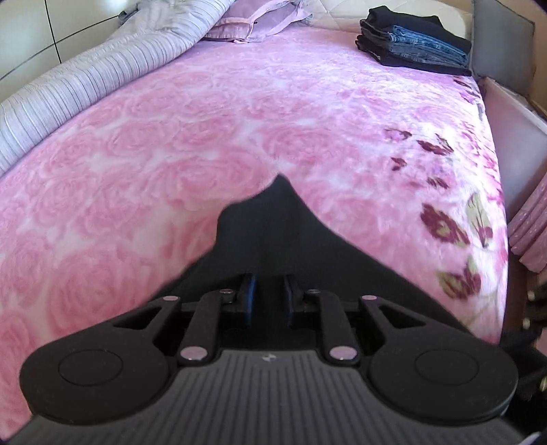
In terms of depth, which comes first from the camera: the spot at pixel (233,73) or the spot at pixel (83,218)? Reply in plain English. Looking at the spot at pixel (233,73) and the spot at pixel (83,218), what sits nearer the lens is the spot at pixel (83,218).
From the camera, how far is the spot at pixel (207,214)? Reply in plain English. The spot at pixel (207,214) sits 251 mm from the camera.
How far into the scene is the spot at pixel (434,158), counting from the camera? Reply in plain English. The distance between the lens and the spot at pixel (434,158) is 284 mm.
Please estimate how far the spot at pixel (266,111) lies from the spot at pixel (207,214). Reply in plain English. A string stretched from the spot at pixel (266,111) to the spot at pixel (207,214) would measure 220 mm.
What's the distance from my viewpoint to the spot at pixel (169,30)? Reply in plain English. Relative to the camera, the spot at pixel (169,30) sits at a depth of 590 mm.
Camera distance of the spot at pixel (266,111)? Reply in plain English. The z-distance from the camera to the spot at pixel (266,111) is 379 mm.
